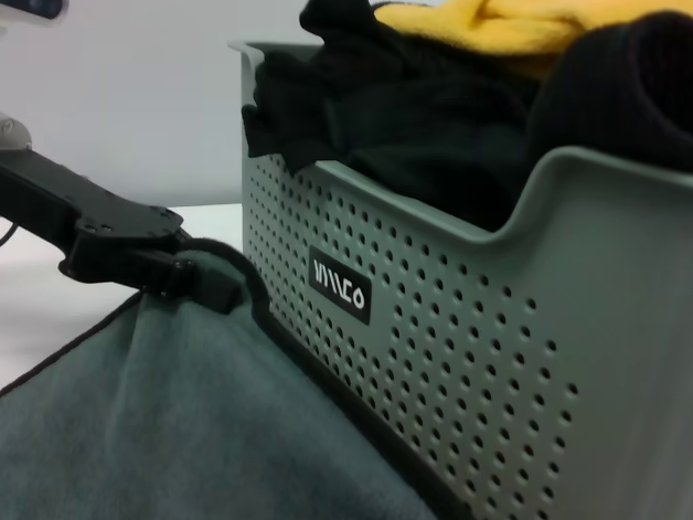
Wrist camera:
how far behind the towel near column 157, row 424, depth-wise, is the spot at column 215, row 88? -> 0.370 m
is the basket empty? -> no, it's got fabric piled up in it.
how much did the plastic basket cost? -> can't tell from the photo
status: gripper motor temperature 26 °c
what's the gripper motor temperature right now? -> 26 °c
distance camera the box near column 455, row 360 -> 0.263 m
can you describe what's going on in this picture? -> a black gripper is holding a grey-green cloth with a dark edge, right next to a plastic basket full of little holes. the basket is piled with black fabric and something yellow on top. the surface and wall behind are pale.
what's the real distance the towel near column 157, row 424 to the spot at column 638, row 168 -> 0.257 m
